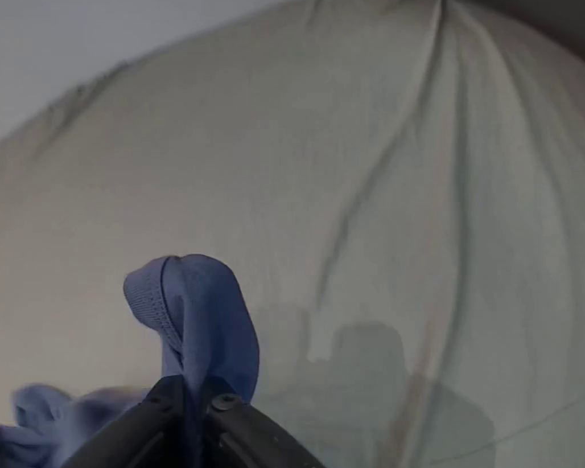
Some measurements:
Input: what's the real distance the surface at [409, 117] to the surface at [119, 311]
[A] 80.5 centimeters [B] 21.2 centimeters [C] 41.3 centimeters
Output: C
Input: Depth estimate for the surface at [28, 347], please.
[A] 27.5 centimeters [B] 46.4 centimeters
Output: A
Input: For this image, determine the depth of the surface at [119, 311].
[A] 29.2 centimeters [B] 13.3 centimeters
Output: A
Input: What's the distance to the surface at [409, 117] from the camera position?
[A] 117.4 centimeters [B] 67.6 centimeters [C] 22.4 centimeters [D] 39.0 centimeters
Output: D
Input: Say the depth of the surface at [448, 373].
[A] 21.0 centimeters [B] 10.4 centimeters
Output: A
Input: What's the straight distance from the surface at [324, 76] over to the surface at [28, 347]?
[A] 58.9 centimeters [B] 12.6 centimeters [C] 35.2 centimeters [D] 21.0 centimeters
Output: A
